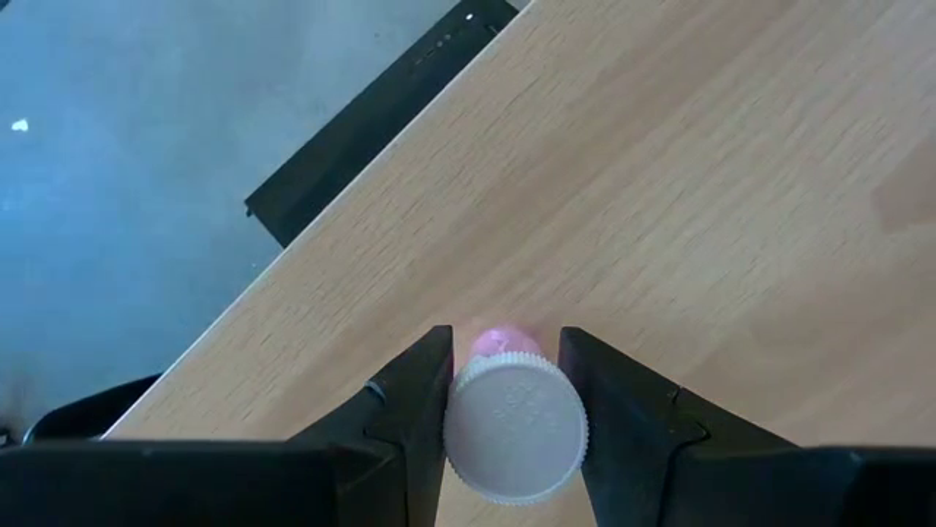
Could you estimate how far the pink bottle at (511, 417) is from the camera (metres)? Somewhere near 0.084 m.
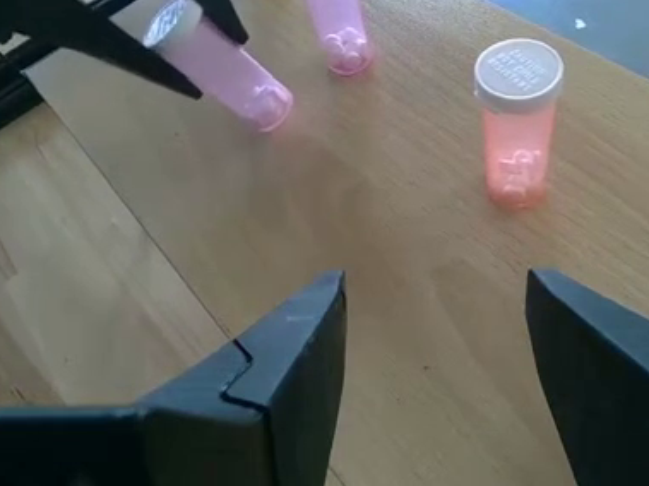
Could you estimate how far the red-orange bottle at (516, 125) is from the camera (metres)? Somewhere near 0.173 m.
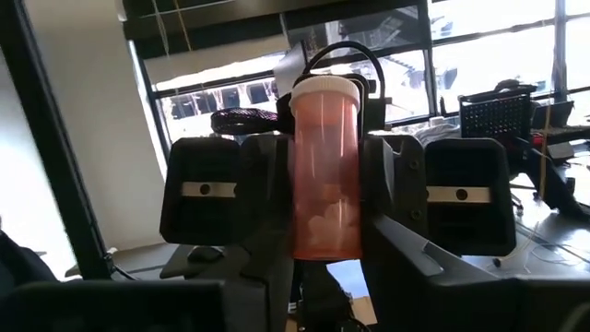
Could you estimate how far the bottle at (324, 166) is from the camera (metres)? Somewhere near 0.100 m.
